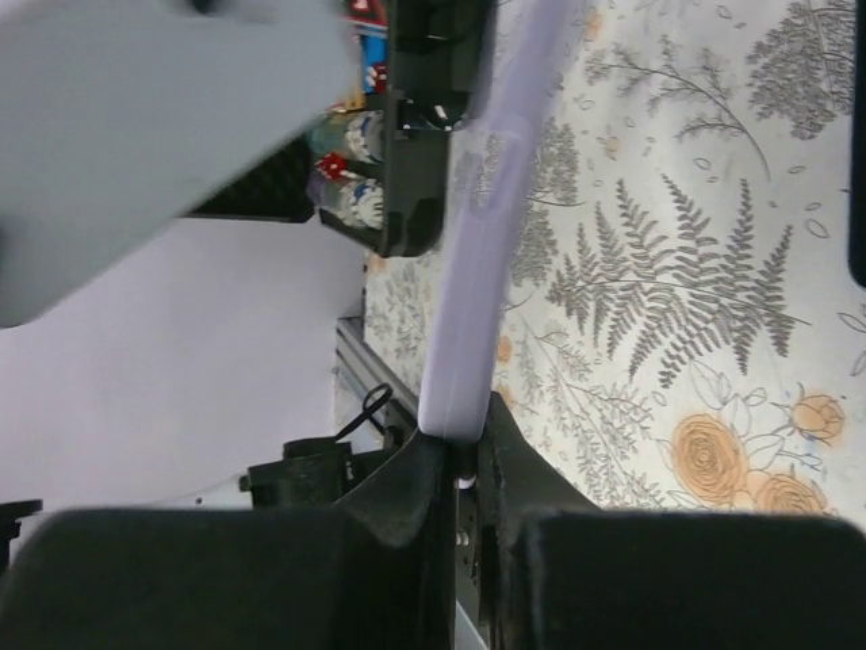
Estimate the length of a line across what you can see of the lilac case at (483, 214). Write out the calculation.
Real span ≈ 1.2 cm
Edges: (456, 208), (520, 222)
Span in the image = √((520 − 456)² + (222 − 208)²) = 66 px
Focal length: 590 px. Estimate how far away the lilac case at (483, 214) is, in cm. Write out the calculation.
Distance from the camera = focal length × real span ÷ span in the image = 590 × 1.2 ÷ 66 = 10.7 cm
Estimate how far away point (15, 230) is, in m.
0.160
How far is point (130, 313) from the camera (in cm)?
65.1
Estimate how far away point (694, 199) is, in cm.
25.4
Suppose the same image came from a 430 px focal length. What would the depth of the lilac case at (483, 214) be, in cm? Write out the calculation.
Distance from the camera = focal length × real span ÷ span in the image = 430 × 1.2 ÷ 66 = 7.8 cm
